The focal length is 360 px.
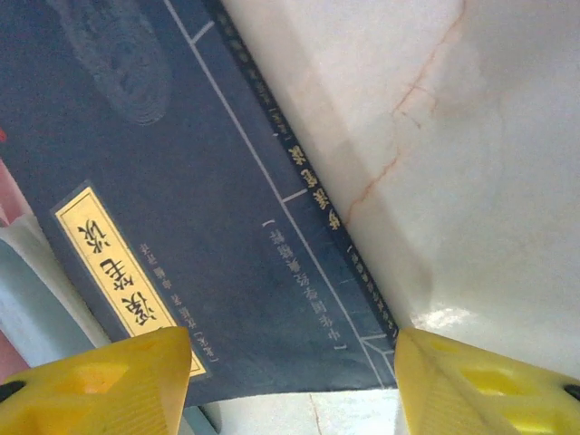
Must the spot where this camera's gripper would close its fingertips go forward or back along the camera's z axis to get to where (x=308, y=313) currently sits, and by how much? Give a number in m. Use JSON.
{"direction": "forward", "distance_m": 0.021}

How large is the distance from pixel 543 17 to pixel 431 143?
3.0cm

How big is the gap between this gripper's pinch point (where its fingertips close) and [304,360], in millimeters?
35

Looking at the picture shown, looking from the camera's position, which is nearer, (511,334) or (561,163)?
(561,163)

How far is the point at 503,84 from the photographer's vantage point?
0.07 meters

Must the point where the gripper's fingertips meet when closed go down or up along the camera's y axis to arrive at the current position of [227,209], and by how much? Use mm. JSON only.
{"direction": "up", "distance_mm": 36}

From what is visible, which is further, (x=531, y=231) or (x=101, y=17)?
(x=101, y=17)

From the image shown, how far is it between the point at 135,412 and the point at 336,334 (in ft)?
0.21

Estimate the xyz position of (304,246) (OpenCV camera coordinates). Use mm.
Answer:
(5, 9, 106)

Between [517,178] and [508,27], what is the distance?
0.102ft

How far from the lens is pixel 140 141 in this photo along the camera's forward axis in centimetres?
11.7

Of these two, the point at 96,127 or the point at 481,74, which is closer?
the point at 481,74

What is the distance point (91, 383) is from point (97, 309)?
0.337 ft

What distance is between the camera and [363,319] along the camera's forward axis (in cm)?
10.6

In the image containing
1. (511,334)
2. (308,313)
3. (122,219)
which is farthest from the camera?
(122,219)

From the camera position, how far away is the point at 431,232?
3.66 inches

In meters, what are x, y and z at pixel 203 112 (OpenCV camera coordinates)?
(-0.024, -0.030, 0.102)

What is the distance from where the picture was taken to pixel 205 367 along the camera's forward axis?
15.0 cm

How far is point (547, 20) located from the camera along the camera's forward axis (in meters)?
0.07

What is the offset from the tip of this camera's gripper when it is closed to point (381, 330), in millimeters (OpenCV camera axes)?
(27, 0, 11)

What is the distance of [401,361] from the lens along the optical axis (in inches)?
3.52

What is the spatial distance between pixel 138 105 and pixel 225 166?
0.04 m

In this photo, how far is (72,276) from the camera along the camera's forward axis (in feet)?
0.53

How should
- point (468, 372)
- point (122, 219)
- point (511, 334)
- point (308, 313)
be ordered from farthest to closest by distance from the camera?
1. point (122, 219)
2. point (308, 313)
3. point (511, 334)
4. point (468, 372)

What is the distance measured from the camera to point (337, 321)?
0.11 meters

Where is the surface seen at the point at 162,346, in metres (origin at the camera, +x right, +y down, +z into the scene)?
(-0.028, 0.029, 0.078)

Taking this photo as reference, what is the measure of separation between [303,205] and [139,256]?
0.254 feet
